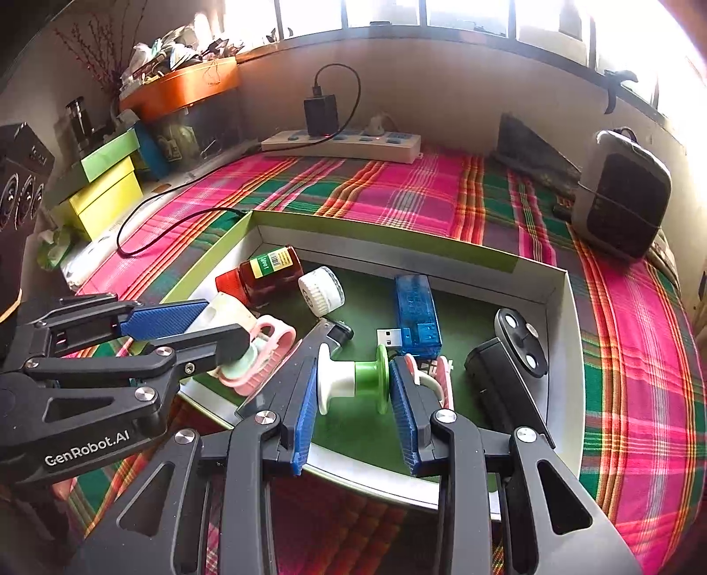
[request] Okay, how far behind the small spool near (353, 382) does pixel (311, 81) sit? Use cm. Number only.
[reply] 26.7
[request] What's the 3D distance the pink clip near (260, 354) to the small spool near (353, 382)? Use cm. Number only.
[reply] 5.1
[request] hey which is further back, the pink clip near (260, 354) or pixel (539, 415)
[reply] pink clip near (260, 354)
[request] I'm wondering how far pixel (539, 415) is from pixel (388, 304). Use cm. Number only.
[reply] 11.2
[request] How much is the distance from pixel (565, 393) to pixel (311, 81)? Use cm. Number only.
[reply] 55.9
